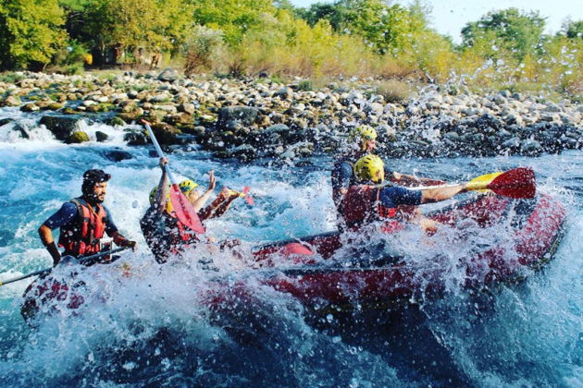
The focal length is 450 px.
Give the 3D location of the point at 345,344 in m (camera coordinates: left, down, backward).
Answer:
(-0.46, 1.27, -3.77)

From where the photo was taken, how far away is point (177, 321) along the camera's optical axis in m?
3.77

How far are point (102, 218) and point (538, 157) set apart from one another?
9.28 m

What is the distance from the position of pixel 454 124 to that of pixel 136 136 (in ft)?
26.0

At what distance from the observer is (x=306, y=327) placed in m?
3.75

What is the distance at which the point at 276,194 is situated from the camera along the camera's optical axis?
25.5ft

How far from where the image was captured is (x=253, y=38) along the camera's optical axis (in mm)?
21953

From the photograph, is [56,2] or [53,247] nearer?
[53,247]

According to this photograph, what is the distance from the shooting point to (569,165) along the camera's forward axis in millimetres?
9180

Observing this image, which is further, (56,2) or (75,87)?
(56,2)

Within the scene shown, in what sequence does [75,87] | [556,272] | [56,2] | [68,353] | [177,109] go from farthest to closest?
[56,2], [75,87], [177,109], [556,272], [68,353]

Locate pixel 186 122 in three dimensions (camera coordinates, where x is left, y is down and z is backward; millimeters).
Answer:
(2772, -1893, -11758)

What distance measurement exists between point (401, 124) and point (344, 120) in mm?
1474

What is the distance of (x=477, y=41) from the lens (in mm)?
18938

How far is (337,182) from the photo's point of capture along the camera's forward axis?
4.73 meters

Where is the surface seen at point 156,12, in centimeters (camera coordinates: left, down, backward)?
(753, -1017, -2491)

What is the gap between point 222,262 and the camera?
403cm

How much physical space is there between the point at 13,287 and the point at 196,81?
14626mm

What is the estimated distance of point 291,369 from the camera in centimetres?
351

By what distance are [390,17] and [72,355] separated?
24706 millimetres

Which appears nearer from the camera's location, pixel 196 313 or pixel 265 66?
pixel 196 313

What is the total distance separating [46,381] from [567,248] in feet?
17.0

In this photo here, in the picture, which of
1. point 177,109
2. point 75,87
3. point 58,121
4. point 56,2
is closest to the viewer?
point 58,121
